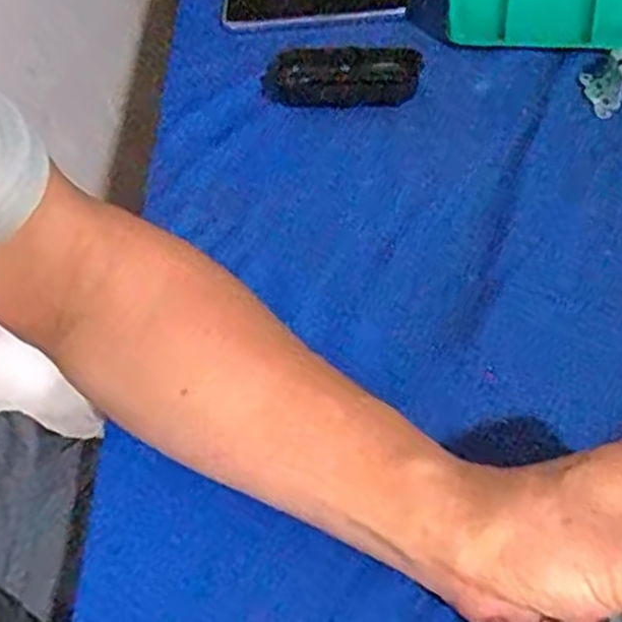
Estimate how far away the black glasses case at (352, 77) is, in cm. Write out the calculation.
Endpoints: (262, 77), (420, 77)
Real span ≈ 13.0 cm
Span in the image = 420 - 262 = 158 px
Focal length ≈ 770 px
Depth = focal length × real span / span in the image = 770 × 13.0 / 158 = 63.4 cm
